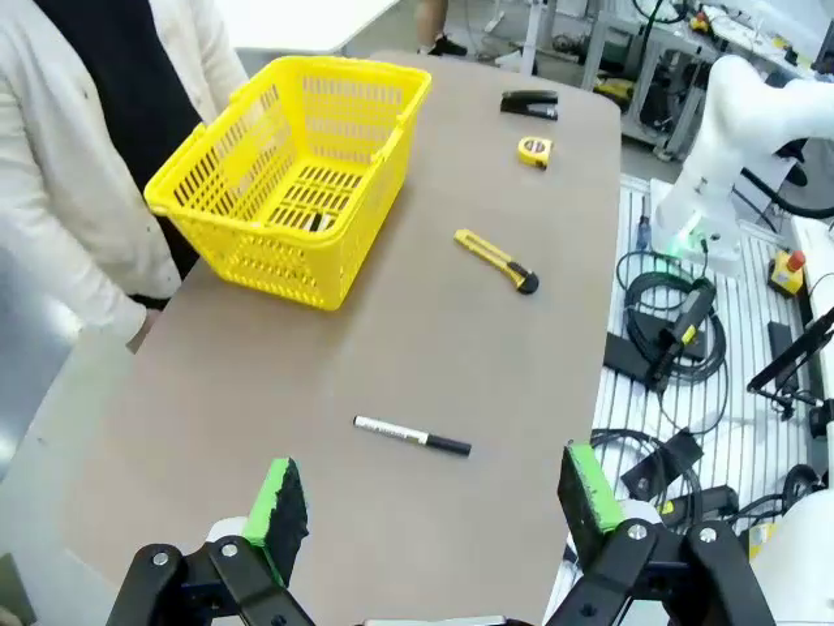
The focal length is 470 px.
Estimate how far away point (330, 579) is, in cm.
44.1
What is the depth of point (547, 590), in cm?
43.5
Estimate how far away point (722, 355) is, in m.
0.738
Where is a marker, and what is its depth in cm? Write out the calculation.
Pixel: (411, 437)
Opposite edges: (353, 420), (469, 450)
Apparent size = sqrt((469 - 353)**2 + (450 - 420)**2) = 120 px
Actual size ~ 13.7 cm
Depth = focal length * actual size / apparent size = 470 * 13.7 / 120 = 53.7 cm
